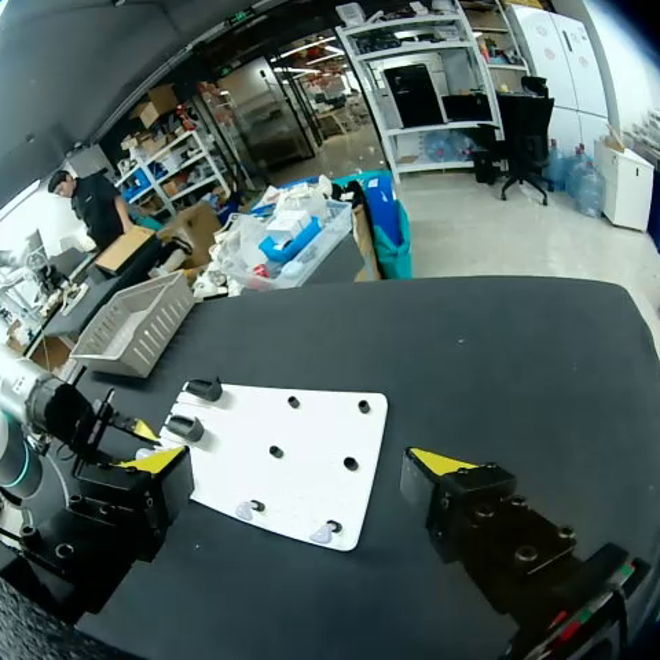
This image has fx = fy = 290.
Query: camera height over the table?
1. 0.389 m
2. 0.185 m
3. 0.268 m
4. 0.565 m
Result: 3.
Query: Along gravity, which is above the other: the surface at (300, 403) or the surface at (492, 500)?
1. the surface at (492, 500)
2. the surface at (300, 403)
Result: 1.
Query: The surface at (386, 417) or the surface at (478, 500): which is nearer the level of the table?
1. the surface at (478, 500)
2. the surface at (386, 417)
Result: 2.
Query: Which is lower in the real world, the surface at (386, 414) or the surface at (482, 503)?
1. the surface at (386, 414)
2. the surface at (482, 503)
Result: 1.
